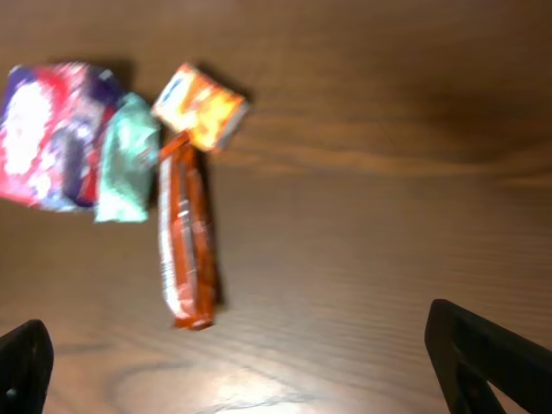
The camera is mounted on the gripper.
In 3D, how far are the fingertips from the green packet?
27.7 centimetres
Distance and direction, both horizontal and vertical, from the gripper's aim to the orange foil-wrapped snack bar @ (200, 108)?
left by 2.4 centimetres / up by 1.3 centimetres
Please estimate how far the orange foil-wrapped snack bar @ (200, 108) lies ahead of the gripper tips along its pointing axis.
25.8 centimetres
